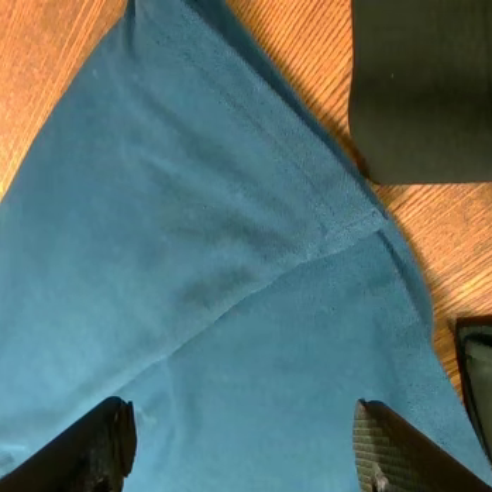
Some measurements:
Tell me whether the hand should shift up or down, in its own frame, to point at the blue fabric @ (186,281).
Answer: down
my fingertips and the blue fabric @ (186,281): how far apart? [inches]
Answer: 7.6
